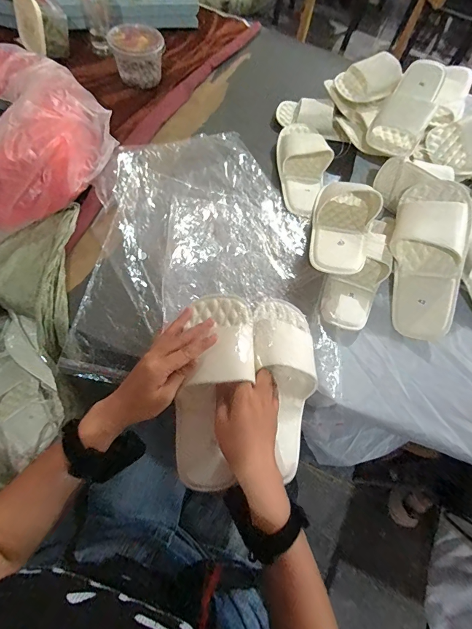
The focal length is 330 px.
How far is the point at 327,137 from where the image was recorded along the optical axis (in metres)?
0.712

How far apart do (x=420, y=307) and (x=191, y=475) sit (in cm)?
42.4

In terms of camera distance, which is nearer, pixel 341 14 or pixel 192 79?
pixel 192 79

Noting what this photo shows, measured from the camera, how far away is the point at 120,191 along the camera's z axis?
575 millimetres

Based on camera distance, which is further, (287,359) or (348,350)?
(348,350)

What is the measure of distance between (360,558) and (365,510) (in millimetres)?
124

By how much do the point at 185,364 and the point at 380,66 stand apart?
2.348 ft

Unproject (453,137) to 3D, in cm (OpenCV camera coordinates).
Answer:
(39.8, -32.5, 60.2)

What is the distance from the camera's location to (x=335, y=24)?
83.21 inches

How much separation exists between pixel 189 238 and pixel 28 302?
0.259m

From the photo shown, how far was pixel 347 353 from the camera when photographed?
0.519 m

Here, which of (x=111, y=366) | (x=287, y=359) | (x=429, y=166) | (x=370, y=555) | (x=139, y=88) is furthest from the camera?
(x=370, y=555)

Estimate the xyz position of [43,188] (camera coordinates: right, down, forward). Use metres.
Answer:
(-0.292, -0.191, 0.498)

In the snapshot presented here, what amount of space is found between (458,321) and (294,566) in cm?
45.0

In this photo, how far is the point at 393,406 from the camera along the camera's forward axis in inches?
19.19

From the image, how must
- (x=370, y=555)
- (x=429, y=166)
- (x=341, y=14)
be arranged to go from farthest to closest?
(x=341, y=14) → (x=370, y=555) → (x=429, y=166)

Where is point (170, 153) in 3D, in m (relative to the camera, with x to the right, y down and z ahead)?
(-0.128, -0.313, 0.636)

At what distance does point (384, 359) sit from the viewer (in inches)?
20.09

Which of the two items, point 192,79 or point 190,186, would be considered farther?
point 192,79

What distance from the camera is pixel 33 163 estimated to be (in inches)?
18.37

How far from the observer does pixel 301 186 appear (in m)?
0.646

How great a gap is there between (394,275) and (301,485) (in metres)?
0.751

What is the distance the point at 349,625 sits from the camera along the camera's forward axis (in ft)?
2.888
